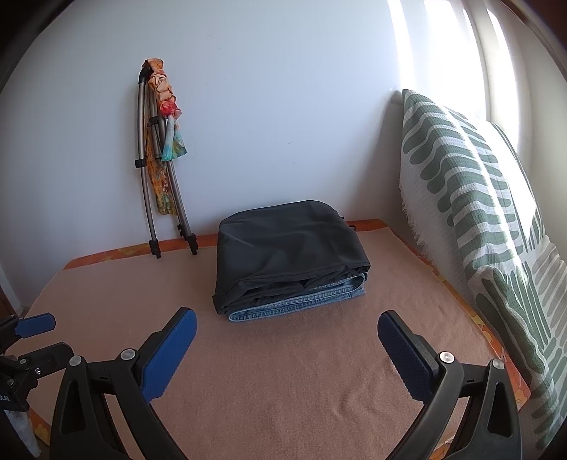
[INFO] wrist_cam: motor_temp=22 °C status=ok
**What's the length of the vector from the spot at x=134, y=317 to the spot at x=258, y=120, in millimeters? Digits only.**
522

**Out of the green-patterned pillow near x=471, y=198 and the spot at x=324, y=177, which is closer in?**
green-patterned pillow near x=471, y=198

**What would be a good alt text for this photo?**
A robot gripper reaches over a cloth-covered surface toward a pile of folded fabric, with a tripod standing behind it.

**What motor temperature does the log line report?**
The log line reports a motor temperature of 22 °C.

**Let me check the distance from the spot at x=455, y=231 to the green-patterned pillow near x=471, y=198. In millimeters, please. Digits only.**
85

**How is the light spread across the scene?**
Bright light falls on the upper right, while the rest of the scene is lit more softly.

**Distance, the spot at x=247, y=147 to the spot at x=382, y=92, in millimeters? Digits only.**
422

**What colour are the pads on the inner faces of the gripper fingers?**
Blue

